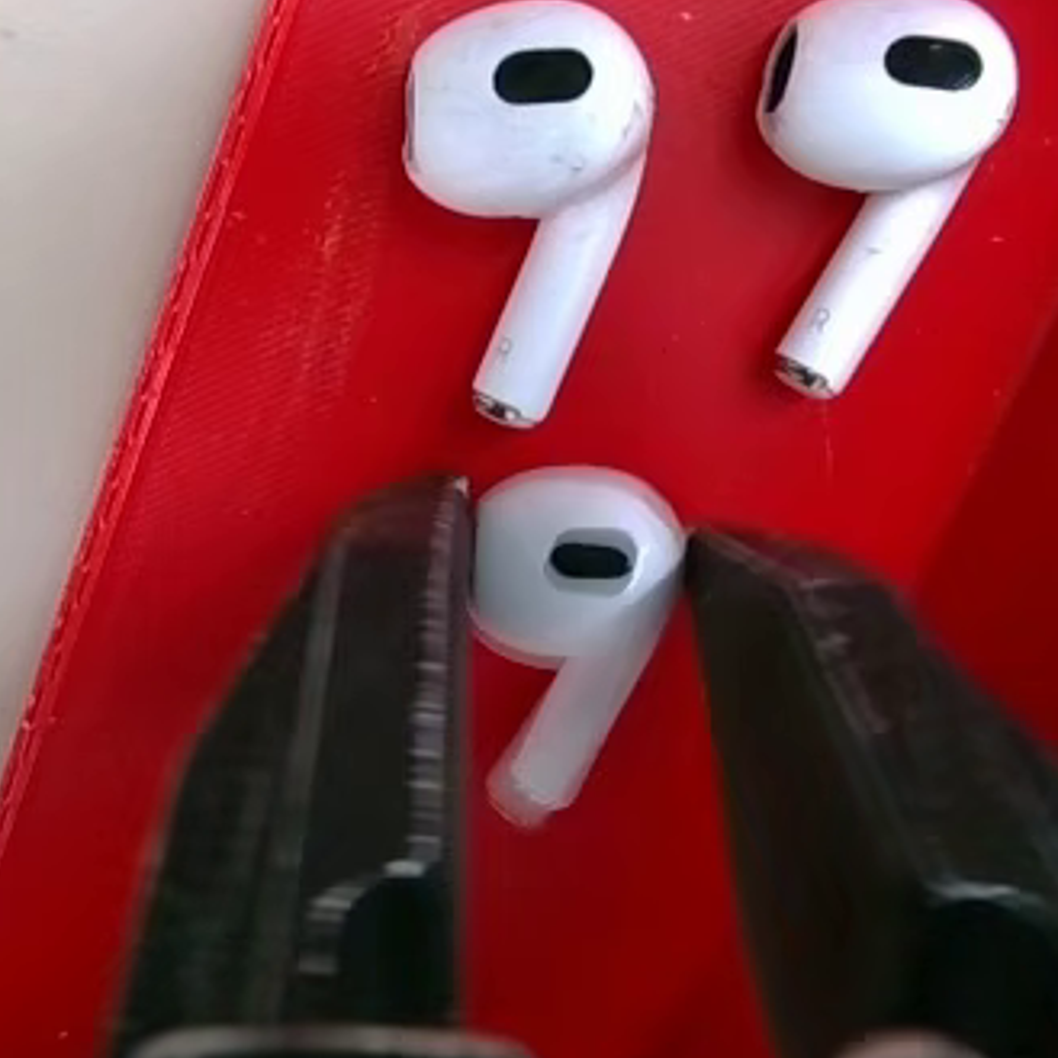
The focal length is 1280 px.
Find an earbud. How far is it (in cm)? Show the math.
Position in the image: (529, 91)
Edge pixels: (529, 1), (529, 426)
Size in the image = 426 - 1 = 425 px
Actual size ≈ 3.1 cm
Distance = focal length * actual size / size in the image = 1280 * 3.1 / 425 = 9.3 cm
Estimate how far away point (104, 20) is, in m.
0.092
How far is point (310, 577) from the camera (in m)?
0.084
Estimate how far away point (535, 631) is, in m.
0.097
